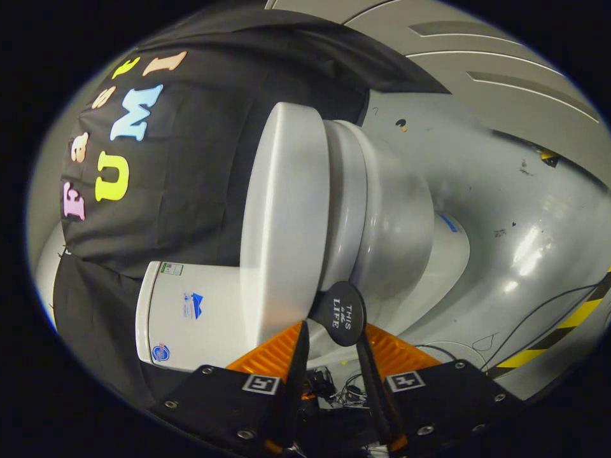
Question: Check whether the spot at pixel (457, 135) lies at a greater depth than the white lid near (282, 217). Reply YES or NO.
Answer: YES

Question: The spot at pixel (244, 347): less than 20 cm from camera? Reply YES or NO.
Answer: NO

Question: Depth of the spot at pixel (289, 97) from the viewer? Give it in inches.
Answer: About 33.0 in

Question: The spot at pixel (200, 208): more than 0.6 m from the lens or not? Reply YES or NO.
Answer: YES

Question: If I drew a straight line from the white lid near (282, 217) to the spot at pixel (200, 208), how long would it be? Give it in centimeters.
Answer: About 104.2 cm

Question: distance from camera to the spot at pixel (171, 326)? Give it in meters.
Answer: About 0.371 m

